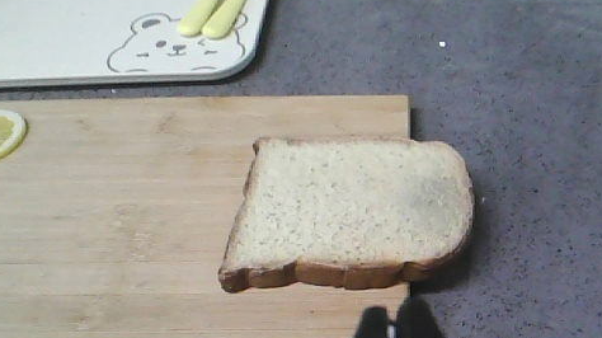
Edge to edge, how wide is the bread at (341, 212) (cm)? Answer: 13.6 cm.
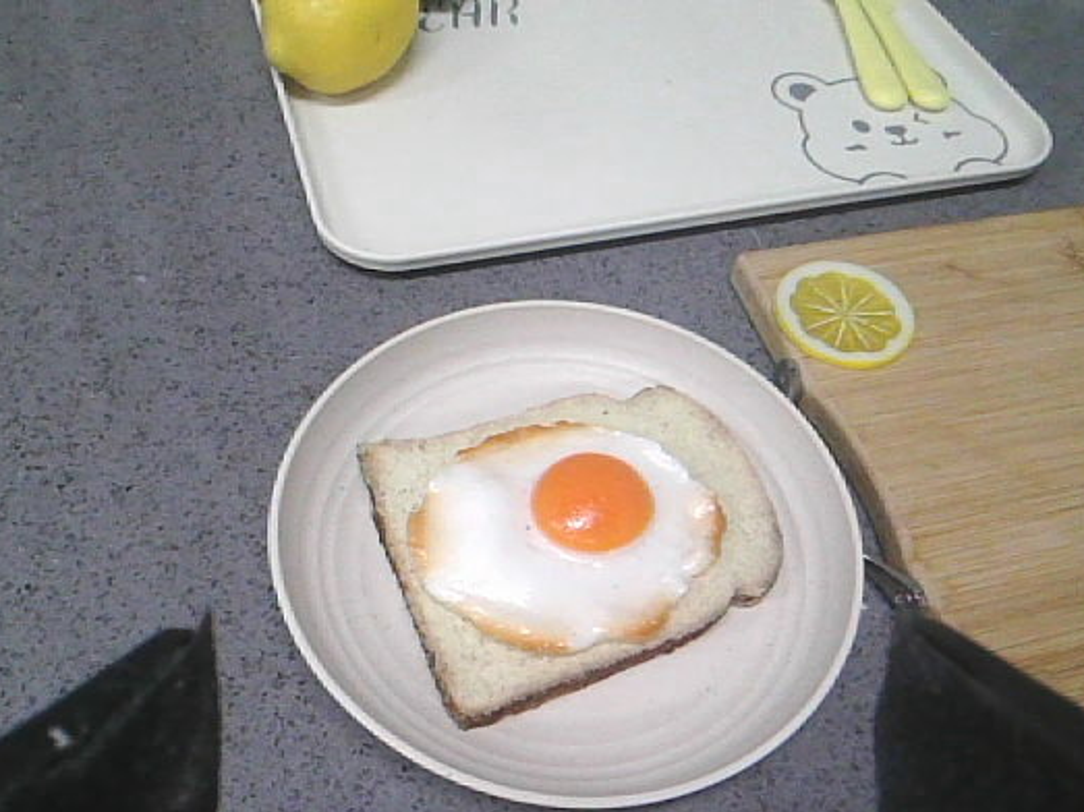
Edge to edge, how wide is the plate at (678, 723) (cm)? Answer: 19.5 cm.
